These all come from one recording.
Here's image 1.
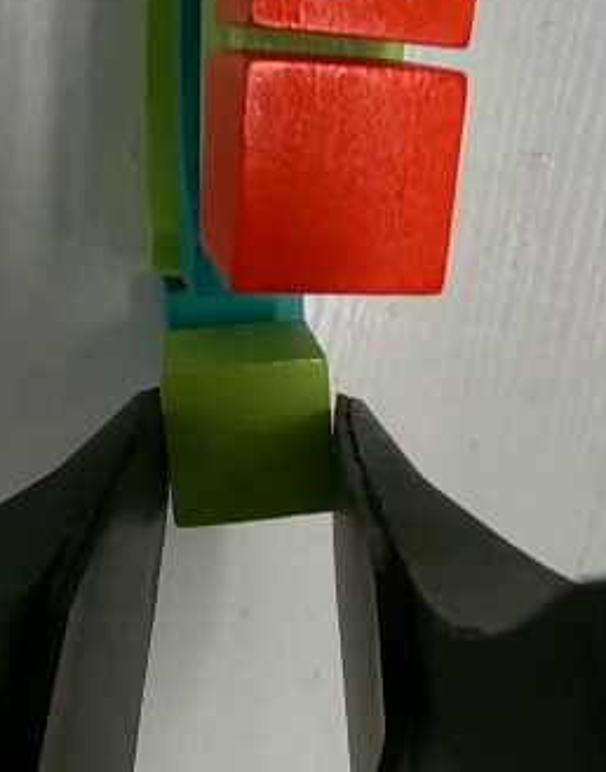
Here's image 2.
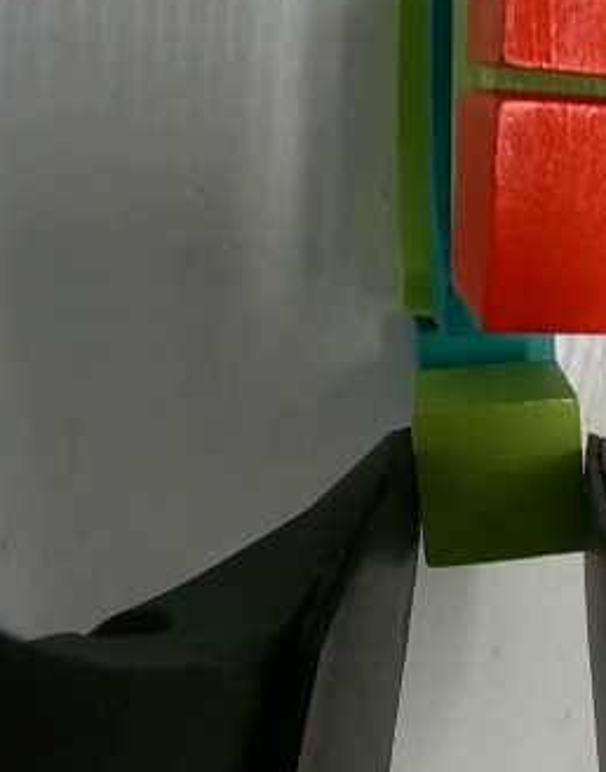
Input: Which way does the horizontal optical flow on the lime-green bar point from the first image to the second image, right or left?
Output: Right.
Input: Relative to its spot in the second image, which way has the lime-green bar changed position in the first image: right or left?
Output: Left.
